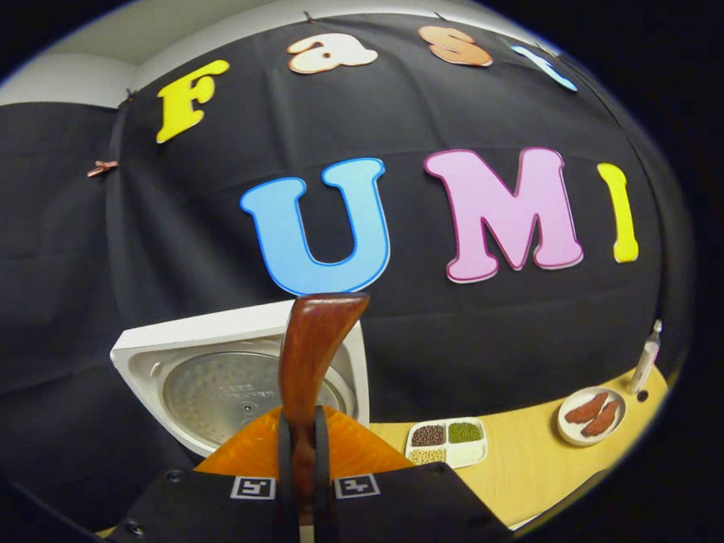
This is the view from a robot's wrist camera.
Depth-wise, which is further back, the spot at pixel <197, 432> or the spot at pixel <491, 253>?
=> The spot at pixel <491, 253>
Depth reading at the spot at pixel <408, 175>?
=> 53.0 centimetres
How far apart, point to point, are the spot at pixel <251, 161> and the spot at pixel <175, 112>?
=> 37.0 centimetres
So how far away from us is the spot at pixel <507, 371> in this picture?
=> 54.7 centimetres
